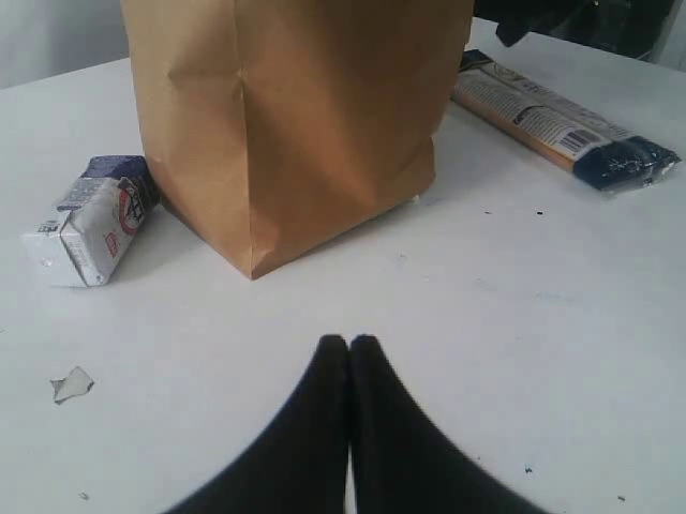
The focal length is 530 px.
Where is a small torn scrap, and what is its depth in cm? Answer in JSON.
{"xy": [71, 383], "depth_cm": 30.1}
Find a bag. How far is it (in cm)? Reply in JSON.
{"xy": [301, 119], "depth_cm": 31.7}
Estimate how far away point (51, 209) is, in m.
0.352
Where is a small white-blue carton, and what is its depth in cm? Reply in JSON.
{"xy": [91, 220], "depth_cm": 34.5}
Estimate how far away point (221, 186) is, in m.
0.341
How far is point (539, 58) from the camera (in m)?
0.729
